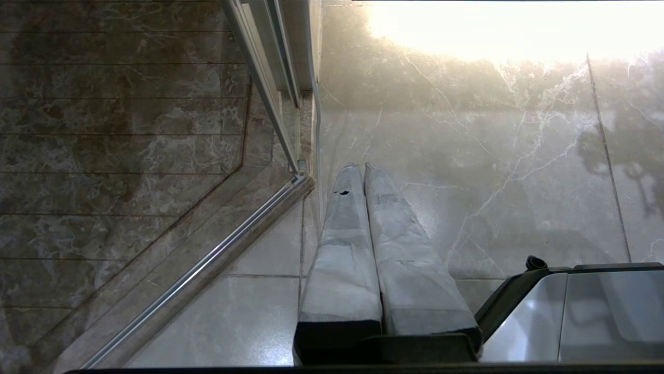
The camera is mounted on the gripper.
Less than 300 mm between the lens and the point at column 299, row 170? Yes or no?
No.

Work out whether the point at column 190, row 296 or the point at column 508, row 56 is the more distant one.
The point at column 508, row 56.

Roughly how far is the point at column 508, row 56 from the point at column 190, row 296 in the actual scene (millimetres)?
680 mm.

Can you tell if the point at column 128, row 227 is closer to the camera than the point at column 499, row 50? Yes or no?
Yes.

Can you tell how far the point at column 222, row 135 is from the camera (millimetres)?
574 mm.

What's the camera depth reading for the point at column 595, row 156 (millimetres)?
557 mm.

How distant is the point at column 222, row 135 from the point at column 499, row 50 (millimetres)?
523 mm.

